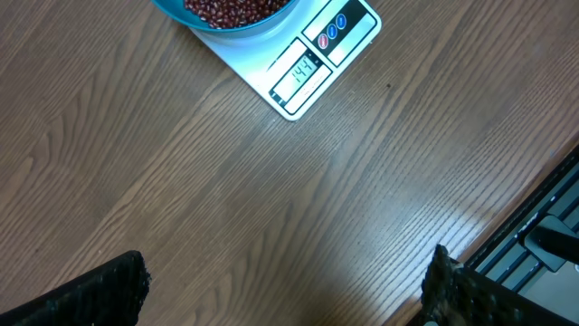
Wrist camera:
[request] Camera frame question: should the TCP go up or down to point at the scale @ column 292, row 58?
[reply] up
[request] How far forward along the gripper's axis does the scale sit relative to the gripper's fingertips? No need to be exact.
[reply] 0.27 m
